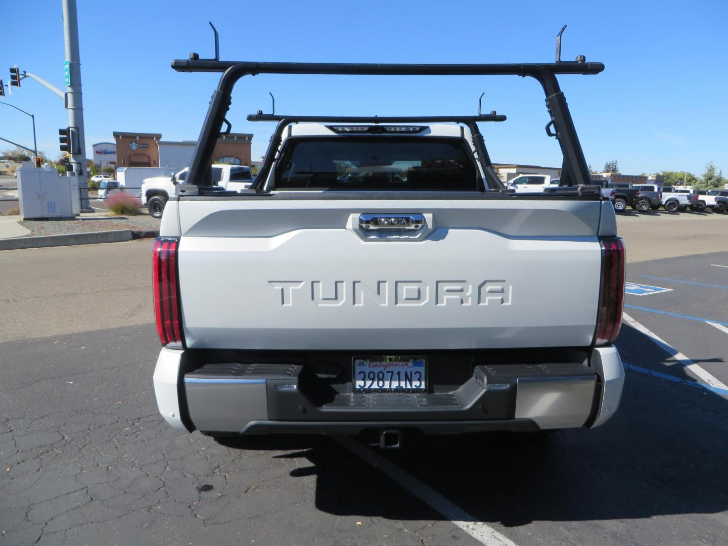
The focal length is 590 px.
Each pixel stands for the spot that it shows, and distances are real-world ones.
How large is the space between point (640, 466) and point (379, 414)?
76.9 inches

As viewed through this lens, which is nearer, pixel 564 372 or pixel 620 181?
pixel 564 372

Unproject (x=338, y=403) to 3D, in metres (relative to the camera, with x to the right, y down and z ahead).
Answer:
(-0.12, 0.63, 2.81)

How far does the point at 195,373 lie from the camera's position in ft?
9.04

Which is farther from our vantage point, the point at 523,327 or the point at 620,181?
the point at 620,181

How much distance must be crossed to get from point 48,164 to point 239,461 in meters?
19.7

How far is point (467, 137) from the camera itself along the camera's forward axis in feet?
16.3

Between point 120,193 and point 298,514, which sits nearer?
point 298,514

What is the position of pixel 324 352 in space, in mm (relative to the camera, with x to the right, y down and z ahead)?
(-191, 388, 2863)

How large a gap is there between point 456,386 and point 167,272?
58.7 inches

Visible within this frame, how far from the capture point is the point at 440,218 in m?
2.73

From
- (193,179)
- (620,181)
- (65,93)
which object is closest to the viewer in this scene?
(193,179)

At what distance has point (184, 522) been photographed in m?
3.00

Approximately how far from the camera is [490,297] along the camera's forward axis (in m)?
2.73

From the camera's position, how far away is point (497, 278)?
2.72 m

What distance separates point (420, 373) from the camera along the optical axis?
2.89 meters

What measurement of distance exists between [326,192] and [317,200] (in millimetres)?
325

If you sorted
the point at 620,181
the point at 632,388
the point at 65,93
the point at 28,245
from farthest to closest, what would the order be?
the point at 620,181
the point at 65,93
the point at 28,245
the point at 632,388

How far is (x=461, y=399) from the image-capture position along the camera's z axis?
282 cm

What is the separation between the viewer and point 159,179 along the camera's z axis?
946 inches

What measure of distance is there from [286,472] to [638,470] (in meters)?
2.14

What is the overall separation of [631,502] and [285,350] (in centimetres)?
208

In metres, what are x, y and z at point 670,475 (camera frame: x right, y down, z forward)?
(1.84, 1.22, 3.53)
